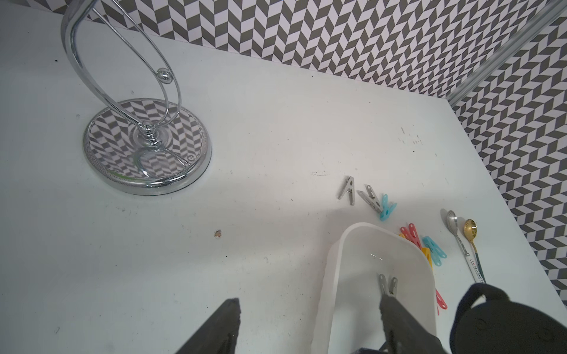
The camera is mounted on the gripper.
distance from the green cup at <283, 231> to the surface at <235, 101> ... no green cup in view
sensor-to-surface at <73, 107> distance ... 29 cm
